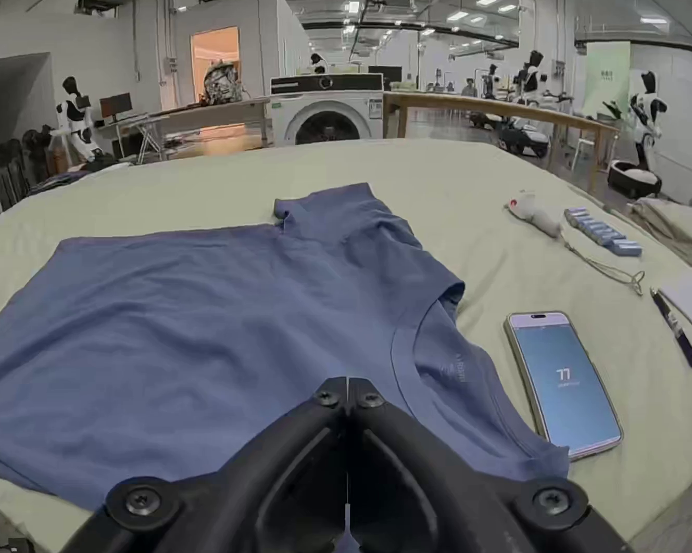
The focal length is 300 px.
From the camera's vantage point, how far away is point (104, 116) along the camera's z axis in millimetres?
3533

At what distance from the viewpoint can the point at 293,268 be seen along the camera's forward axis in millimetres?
340

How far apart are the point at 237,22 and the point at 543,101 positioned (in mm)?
5935

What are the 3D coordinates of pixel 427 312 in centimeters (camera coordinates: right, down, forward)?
(7.4, 3.4, 26.5)

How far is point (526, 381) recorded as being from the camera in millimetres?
206

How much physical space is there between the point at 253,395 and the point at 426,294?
0.590 feet

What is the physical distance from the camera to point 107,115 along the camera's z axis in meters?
3.565

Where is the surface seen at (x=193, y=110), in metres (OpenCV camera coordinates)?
(-0.892, -0.948, 1.390)

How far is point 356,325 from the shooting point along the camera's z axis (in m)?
0.257

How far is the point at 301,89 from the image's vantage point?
1.292 metres

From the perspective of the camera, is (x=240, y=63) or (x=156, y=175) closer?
(x=156, y=175)

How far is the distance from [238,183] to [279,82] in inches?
39.26

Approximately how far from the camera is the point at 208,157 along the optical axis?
0.952 meters

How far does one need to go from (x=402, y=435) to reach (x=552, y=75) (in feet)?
23.510

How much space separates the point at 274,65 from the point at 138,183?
19.623 ft

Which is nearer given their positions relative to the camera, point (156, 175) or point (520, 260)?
point (520, 260)

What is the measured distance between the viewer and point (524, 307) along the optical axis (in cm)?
28.0

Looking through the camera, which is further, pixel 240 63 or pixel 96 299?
pixel 240 63

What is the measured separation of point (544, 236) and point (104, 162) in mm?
4443

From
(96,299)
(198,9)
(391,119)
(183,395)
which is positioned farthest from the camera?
(198,9)

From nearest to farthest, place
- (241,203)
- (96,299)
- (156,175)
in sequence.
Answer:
(96,299) → (241,203) → (156,175)

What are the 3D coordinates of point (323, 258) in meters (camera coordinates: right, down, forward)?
(-0.027, -0.021, 0.352)

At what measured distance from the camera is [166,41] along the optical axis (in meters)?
4.051
